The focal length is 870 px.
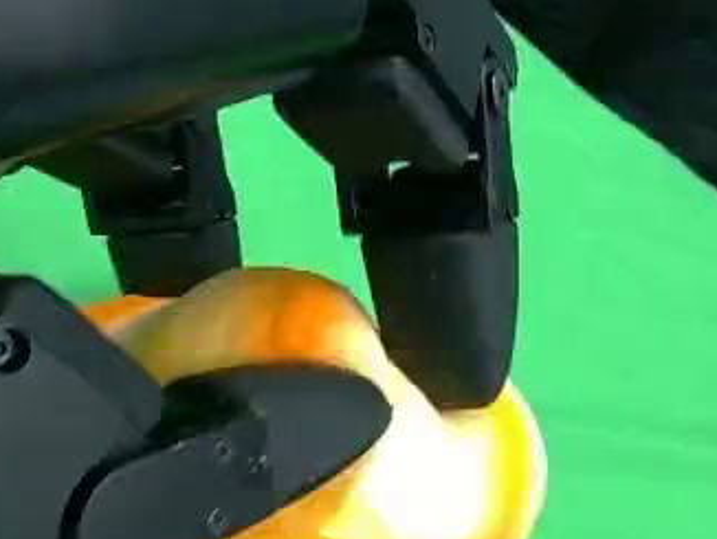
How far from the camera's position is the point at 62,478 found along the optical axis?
0.279ft

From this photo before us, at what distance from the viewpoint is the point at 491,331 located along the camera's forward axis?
14.0 cm

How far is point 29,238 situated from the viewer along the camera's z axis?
0.765 ft

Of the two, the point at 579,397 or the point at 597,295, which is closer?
the point at 579,397

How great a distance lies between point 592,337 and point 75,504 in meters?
0.242

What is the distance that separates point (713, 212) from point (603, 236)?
0.090 m

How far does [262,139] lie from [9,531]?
0.234 m

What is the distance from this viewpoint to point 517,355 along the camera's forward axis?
278 mm

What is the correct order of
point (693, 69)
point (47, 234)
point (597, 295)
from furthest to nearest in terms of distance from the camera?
point (693, 69), point (597, 295), point (47, 234)

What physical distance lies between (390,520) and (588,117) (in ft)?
1.026

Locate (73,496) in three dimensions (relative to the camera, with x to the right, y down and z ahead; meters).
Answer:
(-0.028, 0.023, 0.086)

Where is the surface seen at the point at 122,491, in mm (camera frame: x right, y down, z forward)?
(-24, 23, 88)

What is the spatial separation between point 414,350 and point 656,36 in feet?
2.150

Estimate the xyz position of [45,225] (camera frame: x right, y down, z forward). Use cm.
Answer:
(-8.5, -1.2, 23.9)

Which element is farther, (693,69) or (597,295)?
(693,69)

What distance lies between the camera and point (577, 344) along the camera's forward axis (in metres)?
0.296

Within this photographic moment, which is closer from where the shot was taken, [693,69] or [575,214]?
[575,214]

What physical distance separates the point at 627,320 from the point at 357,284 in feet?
0.363

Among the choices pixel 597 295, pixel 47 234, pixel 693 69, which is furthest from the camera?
pixel 693 69

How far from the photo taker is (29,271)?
0.738 ft

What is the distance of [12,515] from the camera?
0.081 m

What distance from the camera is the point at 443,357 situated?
0.466 ft

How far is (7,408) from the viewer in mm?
81
